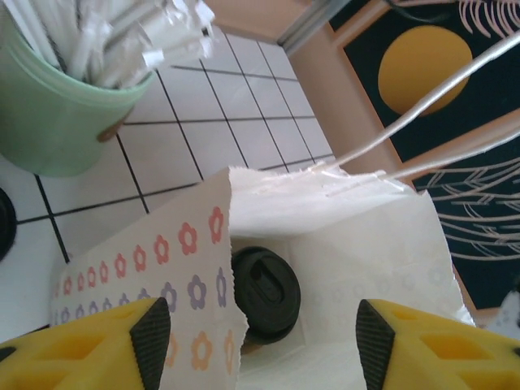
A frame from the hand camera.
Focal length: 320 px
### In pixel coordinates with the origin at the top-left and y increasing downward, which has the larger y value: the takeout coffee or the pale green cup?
The takeout coffee

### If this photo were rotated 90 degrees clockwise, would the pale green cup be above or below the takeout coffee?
Above

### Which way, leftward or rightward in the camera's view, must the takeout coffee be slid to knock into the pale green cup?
Leftward

